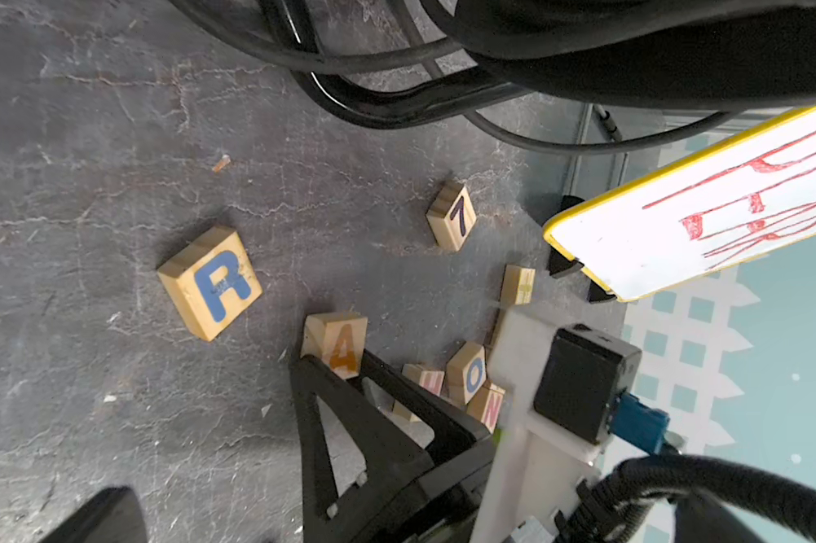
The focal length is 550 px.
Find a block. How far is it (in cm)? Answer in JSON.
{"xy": [208, 276], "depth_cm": 20.4}
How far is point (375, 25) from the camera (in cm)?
28.0
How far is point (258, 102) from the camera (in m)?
0.229
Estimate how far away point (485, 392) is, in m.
0.418
